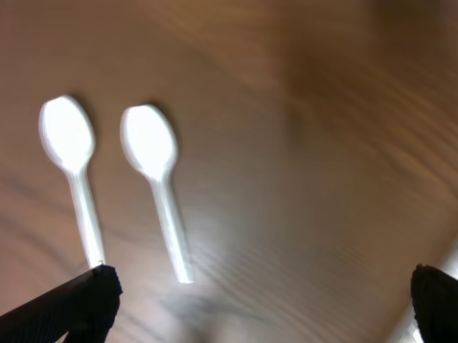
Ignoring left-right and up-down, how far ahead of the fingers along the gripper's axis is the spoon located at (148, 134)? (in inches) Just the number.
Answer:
7.7
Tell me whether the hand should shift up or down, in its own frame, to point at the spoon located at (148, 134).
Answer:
down
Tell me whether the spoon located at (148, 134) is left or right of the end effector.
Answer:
left
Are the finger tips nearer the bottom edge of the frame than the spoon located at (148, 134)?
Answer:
yes
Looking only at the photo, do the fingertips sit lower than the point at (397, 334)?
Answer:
no
